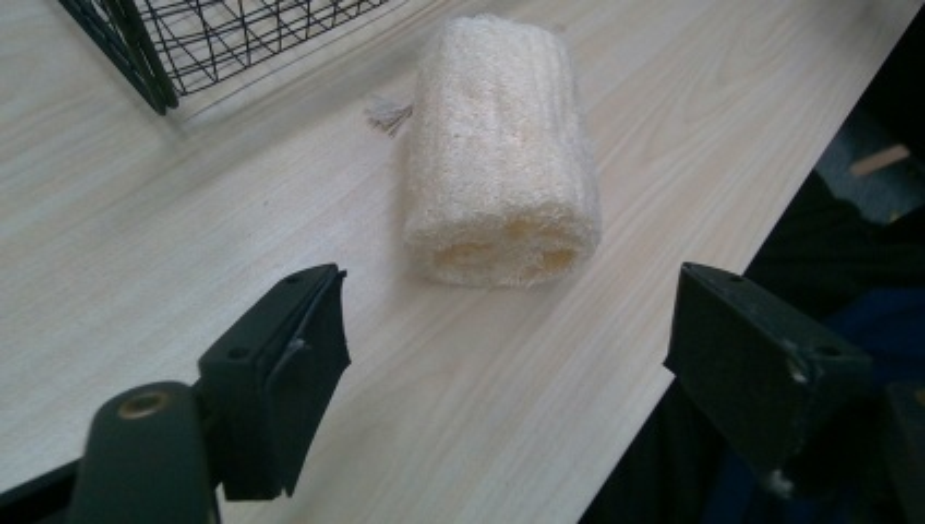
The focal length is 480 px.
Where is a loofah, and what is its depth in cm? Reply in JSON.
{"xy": [502, 221], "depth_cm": 13.4}
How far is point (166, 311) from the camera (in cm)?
15.5
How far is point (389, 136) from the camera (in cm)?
19.7
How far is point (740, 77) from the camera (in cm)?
27.6
